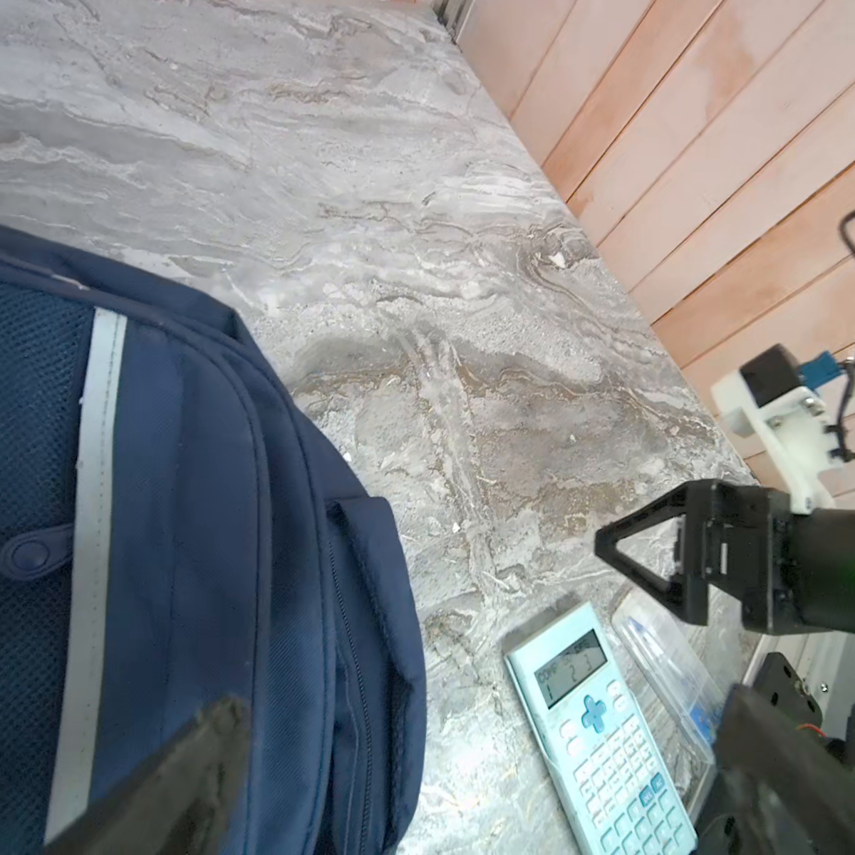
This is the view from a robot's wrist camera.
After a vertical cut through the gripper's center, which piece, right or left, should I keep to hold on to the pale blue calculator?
Right.
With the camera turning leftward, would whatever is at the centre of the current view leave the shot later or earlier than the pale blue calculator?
Later.
